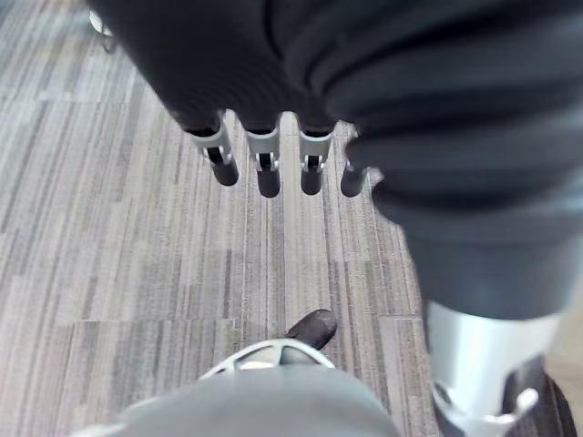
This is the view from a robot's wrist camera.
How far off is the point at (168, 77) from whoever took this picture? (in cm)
approx. 7.2 cm
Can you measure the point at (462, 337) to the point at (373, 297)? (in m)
approx. 0.498 m
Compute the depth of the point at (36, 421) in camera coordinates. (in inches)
approx. 18.1 in
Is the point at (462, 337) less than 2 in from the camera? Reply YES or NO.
NO
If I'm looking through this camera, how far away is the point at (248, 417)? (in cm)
approx. 14.4 cm
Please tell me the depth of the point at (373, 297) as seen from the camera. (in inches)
approx. 21.6 in
